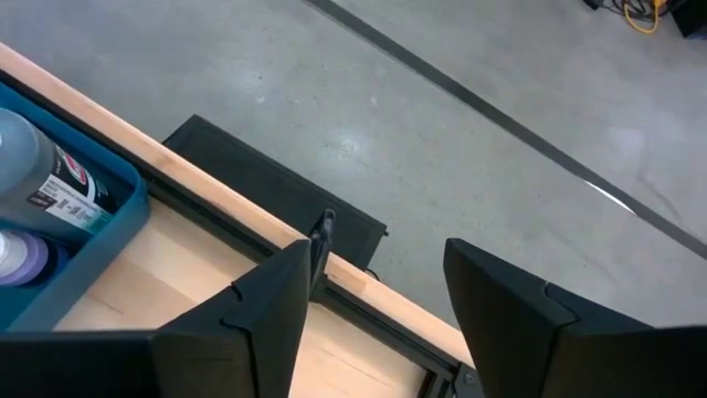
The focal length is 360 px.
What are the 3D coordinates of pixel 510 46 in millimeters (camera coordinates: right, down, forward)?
(751, -703, 1687)

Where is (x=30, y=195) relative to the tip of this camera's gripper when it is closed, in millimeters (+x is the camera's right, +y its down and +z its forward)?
(-177, -19, 75)

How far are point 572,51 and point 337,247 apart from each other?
5.788ft

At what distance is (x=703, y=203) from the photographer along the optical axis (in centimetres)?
163.1

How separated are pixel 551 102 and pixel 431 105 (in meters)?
0.611

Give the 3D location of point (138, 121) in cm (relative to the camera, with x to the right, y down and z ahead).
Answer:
(-70.2, -24.8, 117.9)

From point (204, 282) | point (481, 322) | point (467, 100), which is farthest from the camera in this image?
point (467, 100)

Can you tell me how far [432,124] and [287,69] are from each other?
0.602 meters

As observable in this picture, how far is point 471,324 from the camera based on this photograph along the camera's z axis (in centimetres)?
8.9

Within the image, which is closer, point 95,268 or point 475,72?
point 95,268

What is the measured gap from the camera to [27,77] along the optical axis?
12.35 inches

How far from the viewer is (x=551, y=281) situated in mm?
1330

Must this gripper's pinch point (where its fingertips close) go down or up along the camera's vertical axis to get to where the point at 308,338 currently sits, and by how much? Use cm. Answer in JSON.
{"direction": "down", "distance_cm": 10.3}

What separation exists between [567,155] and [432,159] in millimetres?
645

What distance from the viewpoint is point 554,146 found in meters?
1.545

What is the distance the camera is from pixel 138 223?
28.8 cm

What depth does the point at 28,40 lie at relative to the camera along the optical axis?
1183mm

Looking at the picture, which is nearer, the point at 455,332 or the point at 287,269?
the point at 287,269

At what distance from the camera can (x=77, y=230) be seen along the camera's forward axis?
23.3 cm

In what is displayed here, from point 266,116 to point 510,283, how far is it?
1.292m

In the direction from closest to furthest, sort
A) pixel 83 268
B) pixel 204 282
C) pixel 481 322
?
1. pixel 481 322
2. pixel 83 268
3. pixel 204 282

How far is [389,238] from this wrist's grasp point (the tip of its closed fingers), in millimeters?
1148

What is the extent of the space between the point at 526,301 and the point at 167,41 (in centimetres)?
152.2

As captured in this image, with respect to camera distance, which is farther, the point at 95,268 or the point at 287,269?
the point at 95,268

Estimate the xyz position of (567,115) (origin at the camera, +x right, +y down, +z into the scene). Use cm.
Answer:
(97.9, -36.7, 162.3)

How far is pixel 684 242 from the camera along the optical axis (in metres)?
1.535

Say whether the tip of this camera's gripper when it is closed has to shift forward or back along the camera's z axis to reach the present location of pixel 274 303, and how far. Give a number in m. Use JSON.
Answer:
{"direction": "back", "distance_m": 0.038}
